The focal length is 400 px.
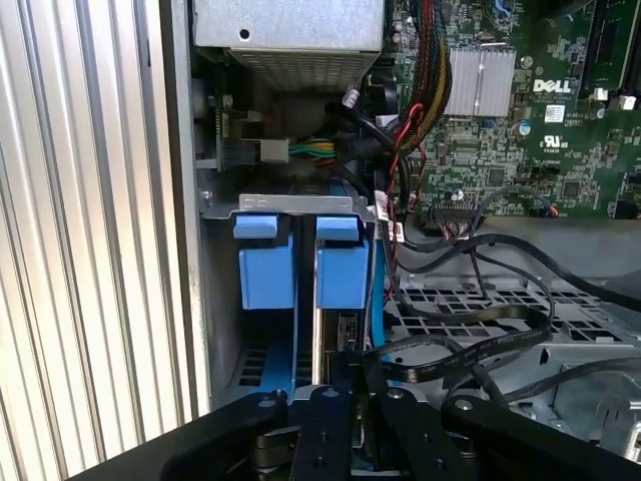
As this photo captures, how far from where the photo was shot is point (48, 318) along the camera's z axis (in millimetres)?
331

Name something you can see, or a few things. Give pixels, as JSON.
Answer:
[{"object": "disk", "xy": [337, 346]}]

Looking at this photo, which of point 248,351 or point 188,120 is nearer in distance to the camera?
point 188,120

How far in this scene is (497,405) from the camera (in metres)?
0.10

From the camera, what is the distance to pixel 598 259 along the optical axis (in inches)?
12.77

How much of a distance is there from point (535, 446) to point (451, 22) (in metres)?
0.27

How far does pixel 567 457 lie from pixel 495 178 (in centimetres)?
24.5

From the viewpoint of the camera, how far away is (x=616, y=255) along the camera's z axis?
32.4cm

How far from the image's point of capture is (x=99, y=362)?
342 mm

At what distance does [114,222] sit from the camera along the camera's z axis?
1.029ft

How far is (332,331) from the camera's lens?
0.18 metres

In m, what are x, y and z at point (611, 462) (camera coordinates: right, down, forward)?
(0.056, 0.042, 0.076)

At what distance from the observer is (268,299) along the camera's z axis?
16.6cm

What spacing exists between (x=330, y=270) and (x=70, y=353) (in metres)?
0.29

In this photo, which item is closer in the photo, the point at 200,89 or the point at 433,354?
the point at 200,89

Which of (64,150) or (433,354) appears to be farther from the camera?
(64,150)

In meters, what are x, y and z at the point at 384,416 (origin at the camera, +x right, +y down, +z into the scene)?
(0.016, 0.043, 0.099)

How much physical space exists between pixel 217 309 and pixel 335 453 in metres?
0.12
